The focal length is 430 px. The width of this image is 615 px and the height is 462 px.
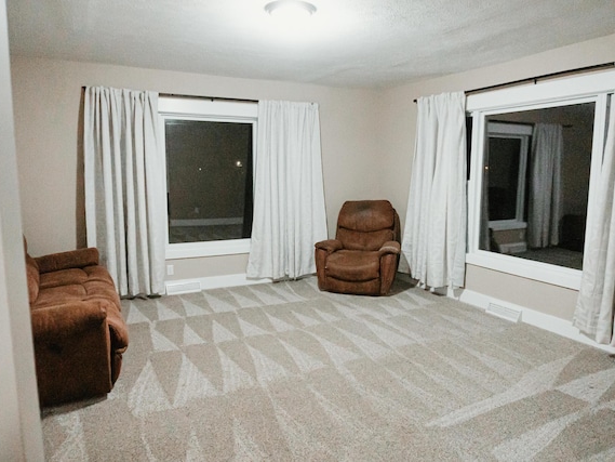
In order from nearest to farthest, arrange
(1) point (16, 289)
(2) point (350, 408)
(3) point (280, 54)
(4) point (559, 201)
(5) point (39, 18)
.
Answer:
1. (1) point (16, 289)
2. (2) point (350, 408)
3. (5) point (39, 18)
4. (3) point (280, 54)
5. (4) point (559, 201)

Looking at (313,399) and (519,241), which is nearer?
(313,399)

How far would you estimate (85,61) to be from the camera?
4144mm

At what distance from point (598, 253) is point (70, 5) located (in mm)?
3934

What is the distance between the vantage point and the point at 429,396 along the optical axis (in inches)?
102

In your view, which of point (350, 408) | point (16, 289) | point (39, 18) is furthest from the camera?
point (39, 18)

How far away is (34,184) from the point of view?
4136mm

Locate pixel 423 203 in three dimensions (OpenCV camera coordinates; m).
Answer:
(1.29, -0.30, 4.72)

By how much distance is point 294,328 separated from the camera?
3718mm

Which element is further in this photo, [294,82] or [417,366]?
[294,82]

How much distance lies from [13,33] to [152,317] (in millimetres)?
2504

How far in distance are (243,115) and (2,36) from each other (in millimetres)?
3783

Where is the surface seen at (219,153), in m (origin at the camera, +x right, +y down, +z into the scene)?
(-1.07, -0.95, 5.28)

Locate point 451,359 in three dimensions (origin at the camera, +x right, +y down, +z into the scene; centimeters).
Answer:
(105, 94, 309)

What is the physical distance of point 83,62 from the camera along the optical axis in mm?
4176

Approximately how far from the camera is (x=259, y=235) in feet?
16.5

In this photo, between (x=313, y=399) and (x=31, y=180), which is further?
(x=31, y=180)

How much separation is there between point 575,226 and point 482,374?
93.6 inches

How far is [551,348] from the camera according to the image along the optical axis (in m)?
3.25

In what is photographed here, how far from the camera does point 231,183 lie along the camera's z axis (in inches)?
211

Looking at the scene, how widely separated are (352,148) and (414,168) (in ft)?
3.41

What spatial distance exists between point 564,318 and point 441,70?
2.60 m

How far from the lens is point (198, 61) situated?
159 inches
